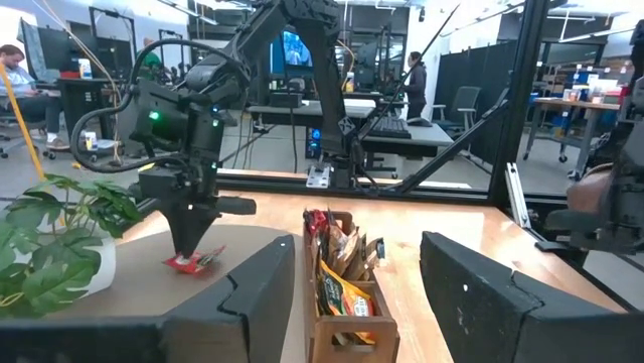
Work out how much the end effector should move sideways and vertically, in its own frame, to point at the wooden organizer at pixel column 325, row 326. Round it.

left: 0.01 metres and down: 0.14 metres

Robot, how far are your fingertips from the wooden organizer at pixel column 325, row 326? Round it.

0.18 metres

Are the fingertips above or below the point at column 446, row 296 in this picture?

above

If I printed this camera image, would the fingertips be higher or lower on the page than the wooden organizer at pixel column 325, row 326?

higher

